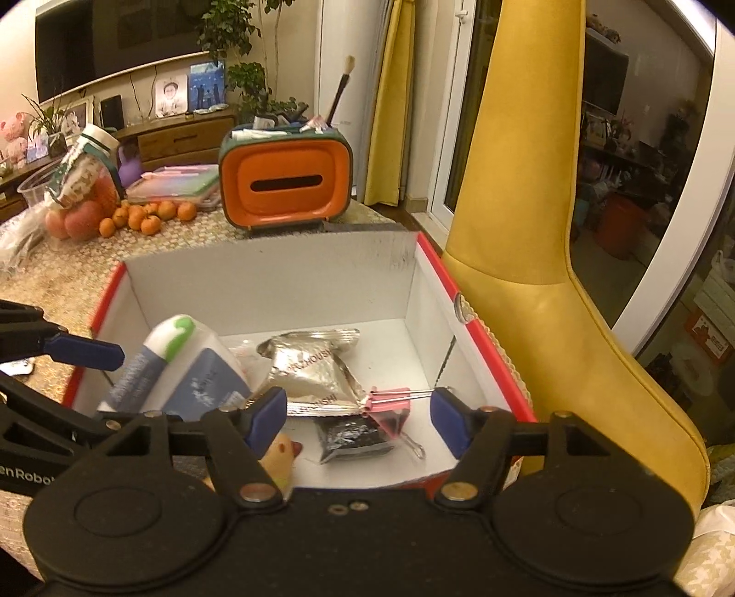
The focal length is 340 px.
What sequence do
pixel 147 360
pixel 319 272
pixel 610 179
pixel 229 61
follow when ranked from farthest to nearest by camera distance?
pixel 610 179 → pixel 229 61 → pixel 319 272 → pixel 147 360

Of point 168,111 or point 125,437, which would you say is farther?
point 168,111

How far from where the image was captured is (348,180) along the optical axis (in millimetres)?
461

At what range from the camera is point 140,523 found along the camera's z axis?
40 mm

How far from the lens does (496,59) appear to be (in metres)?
0.310

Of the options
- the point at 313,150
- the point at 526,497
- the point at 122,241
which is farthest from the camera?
the point at 122,241

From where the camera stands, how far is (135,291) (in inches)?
10.65

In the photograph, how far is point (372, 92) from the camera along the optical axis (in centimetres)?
128.6

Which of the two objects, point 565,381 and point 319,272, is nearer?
point 319,272

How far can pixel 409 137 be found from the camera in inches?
56.80

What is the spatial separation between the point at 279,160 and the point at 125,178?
59.58 inches

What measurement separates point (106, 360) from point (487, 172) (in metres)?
0.437

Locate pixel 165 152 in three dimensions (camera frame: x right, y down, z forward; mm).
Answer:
(-940, -781, 1326)

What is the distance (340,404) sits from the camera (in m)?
0.247

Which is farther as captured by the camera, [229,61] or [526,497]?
[229,61]

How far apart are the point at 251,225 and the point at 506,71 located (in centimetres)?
39.9

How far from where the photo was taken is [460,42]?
1021 mm

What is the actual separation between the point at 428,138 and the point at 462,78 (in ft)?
1.123

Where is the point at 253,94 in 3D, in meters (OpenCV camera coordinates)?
(-0.539, -1.111, 1.418)

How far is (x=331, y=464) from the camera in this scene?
243 millimetres

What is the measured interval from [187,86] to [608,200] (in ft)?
8.634

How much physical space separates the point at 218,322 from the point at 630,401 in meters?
0.516

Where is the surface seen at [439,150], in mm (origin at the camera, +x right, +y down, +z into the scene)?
(359, -738, 1394)
